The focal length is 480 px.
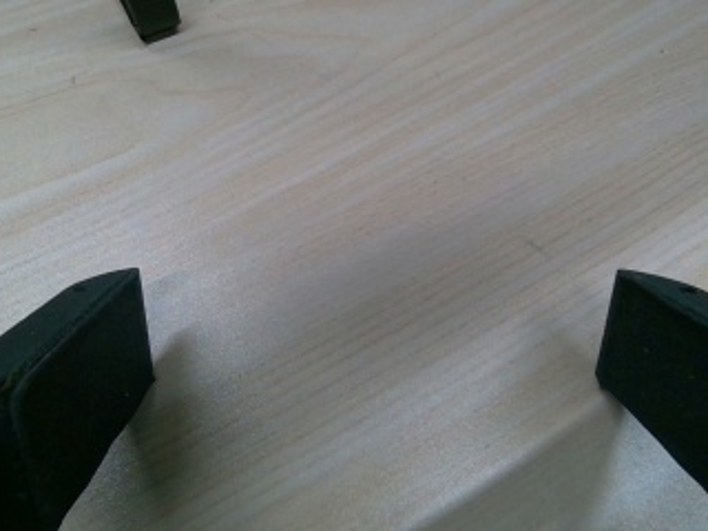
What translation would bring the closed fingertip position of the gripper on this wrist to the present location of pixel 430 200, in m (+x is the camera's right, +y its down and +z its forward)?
(0.014, -0.023, 0.004)

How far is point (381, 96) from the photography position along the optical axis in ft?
0.434

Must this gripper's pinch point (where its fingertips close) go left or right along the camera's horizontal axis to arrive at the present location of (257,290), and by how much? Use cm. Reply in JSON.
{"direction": "left", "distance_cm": 2.6}

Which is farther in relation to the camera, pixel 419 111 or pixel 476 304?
pixel 419 111

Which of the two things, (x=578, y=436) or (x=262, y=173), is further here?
(x=262, y=173)

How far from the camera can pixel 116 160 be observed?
0.392 feet

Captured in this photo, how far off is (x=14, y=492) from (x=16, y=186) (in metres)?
0.087

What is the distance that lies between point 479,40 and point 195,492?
5.47 inches

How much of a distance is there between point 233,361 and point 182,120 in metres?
0.068

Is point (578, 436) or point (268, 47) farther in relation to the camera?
point (268, 47)

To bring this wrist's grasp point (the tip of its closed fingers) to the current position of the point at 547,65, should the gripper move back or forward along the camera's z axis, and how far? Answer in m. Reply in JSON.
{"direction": "forward", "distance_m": 0.026}

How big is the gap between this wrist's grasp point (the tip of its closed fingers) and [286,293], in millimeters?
21

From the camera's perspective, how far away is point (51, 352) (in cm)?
6.0

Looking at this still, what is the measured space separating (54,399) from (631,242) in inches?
4.71

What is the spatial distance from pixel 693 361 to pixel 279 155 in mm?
95

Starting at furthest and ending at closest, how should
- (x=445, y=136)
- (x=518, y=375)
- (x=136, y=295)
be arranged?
1. (x=445, y=136)
2. (x=518, y=375)
3. (x=136, y=295)

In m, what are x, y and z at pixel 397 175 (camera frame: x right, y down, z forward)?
(0.011, -0.022, 0.121)

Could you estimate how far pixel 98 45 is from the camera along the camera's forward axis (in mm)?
138

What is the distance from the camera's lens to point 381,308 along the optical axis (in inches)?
4.14

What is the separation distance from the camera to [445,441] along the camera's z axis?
94 mm

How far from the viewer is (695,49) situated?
0.475ft

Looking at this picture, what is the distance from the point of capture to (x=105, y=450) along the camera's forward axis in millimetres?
71

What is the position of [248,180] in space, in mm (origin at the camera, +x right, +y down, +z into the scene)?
(-26, -21, 118)

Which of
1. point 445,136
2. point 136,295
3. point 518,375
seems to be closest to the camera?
point 136,295

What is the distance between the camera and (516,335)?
0.104m

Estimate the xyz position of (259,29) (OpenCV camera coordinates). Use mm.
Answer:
(-28, -71, 142)

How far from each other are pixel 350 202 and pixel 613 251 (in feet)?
0.205
